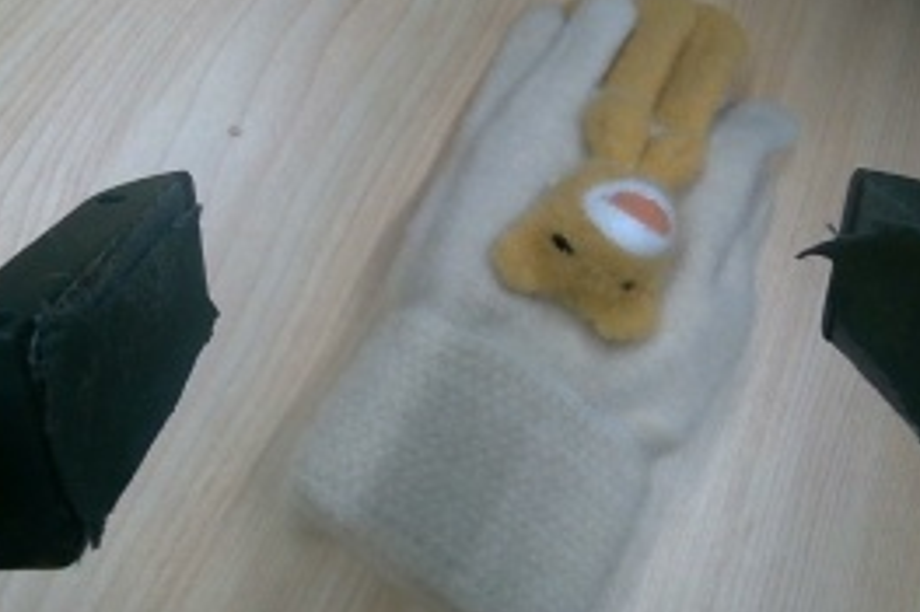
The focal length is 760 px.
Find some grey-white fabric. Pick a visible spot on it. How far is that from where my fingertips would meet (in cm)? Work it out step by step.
Where the fingertips would meet: pixel (499, 191), depth ~ 10.8 cm
Grey-white fabric: pixel (498, 424), depth ~ 18.7 cm
Ahead = object depth - fingertip depth = 18.7 - 10.8 = 7.9 cm
Right of the fingertips ~ 0.3 cm
Down from the fingertips ~ 5.4 cm
Straight-line distance = sqrt(ahead**2 + right**2 + down**2) = sqrt(7.9**2 + 0.3**2 + 5.4**2) = 9.6 cm
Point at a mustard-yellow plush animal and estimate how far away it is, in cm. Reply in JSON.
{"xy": [585, 250], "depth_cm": 17.0}
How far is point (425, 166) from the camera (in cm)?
23.5
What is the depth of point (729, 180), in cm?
24.2
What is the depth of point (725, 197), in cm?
23.7
